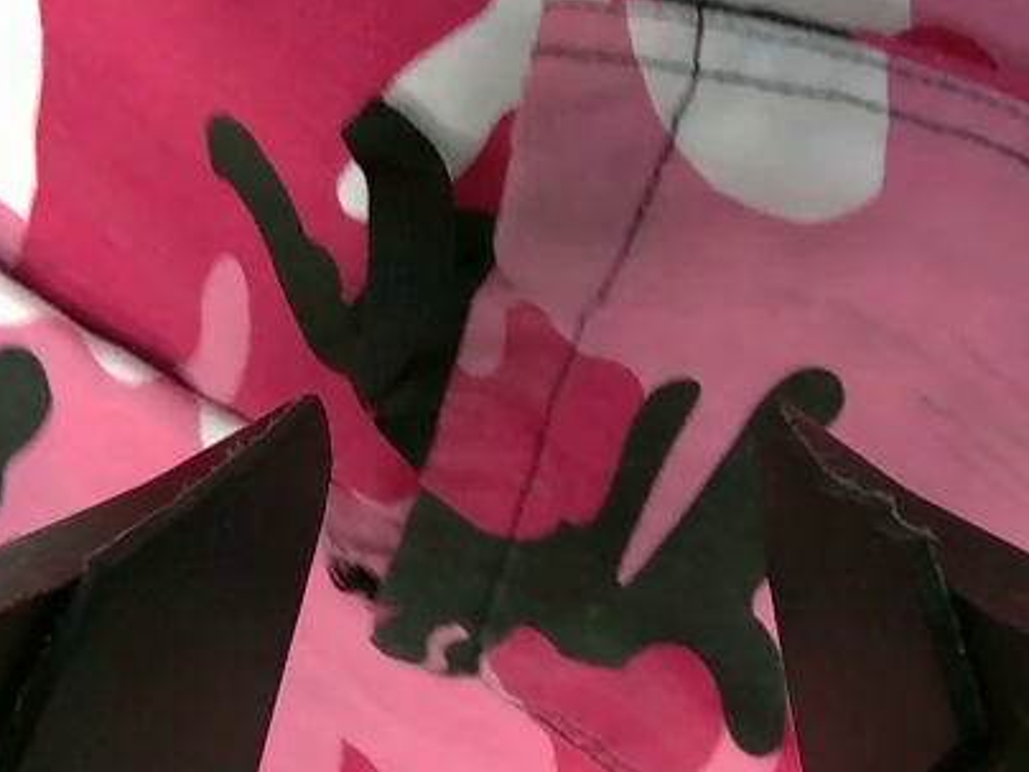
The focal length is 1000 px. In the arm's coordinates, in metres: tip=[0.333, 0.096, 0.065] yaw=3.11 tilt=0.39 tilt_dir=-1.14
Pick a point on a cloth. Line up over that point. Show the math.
Cloth: pixel (1025, 200)
Spot straight below the gripper: (594, 282)
Offset right in the image: about 0.071 m
Offset up in the image: about 0.025 m
Image right, in the arm's axes = (cos(yaw), sin(yaw)) = (cos(3.11), sin(3.11)) = (-1.000, 0.032)
Image up, in the arm's axes = (-sin(yaw), cos(yaw)) = (-0.032, -1.000)
Move = offset right * image right + offset up * image up = 0.071 * (-1.000, 0.032) + 0.025 * (-0.032, -1.000) = (-0.072, -0.023) m
Target = tip + move = (0.333, 0.096) + (-0.072, -0.023) = (0.261, 0.073) m
Length of the move = sqrt((-0.072)^2 + (-0.023)^2) = 0.076 m
Already lined up (within 0.02 m)? 0.076 >= 0.02, so no
